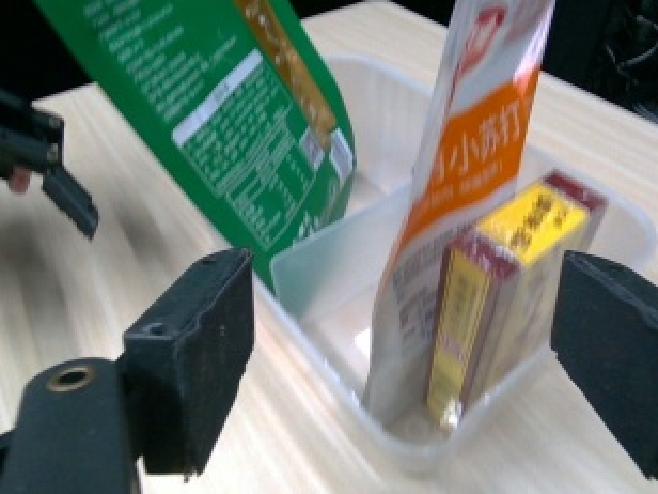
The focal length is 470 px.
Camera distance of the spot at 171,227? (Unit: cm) 35
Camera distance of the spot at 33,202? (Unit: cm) 38
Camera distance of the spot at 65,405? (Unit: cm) 6
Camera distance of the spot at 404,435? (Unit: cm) 23
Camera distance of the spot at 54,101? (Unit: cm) 49
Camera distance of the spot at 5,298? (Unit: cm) 31
